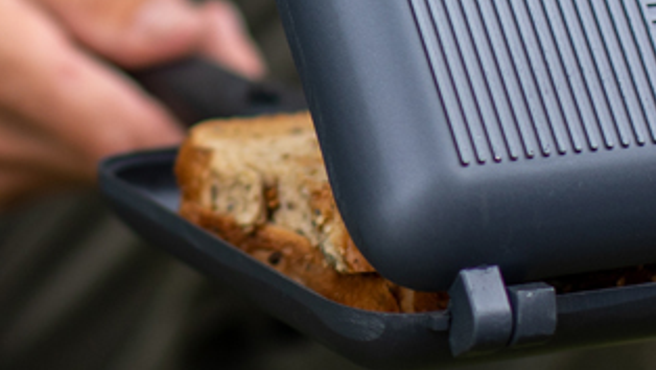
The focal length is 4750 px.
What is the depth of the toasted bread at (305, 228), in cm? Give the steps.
Opposite edges: (178, 148), (446, 297)
True size ≈ 6.9 cm
Size in pixels = √((446 - 178)² + (297 - 148)²) = 307 px
Distance = focal length · true size / size in pixels = 4750 · 6.9 / 307 = 106.8 cm
